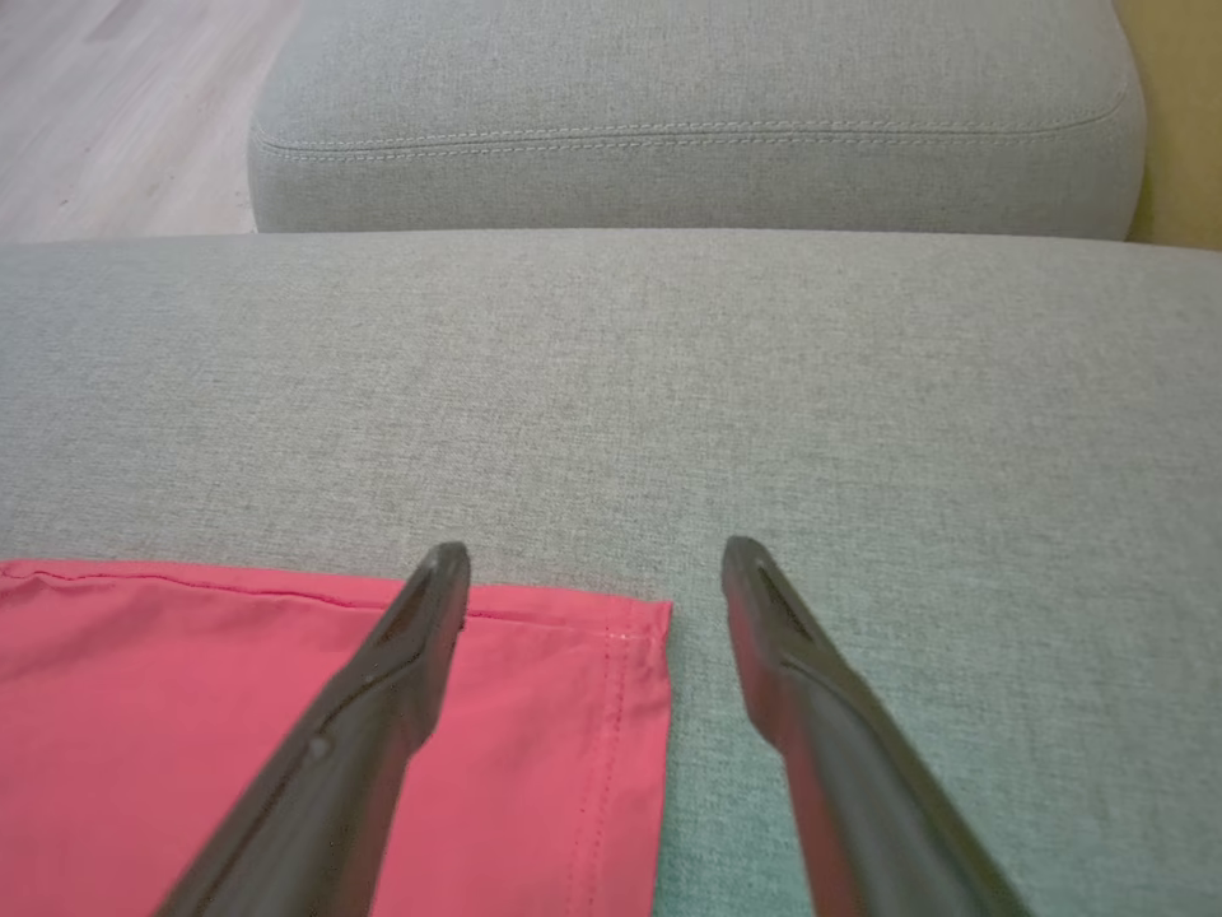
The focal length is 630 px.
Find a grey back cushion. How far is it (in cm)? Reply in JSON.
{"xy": [688, 115], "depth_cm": 32.9}
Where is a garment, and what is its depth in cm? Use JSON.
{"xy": [150, 726], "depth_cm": 16.1}
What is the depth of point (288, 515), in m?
0.189
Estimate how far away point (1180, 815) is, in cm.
13.2
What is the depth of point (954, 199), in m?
0.324
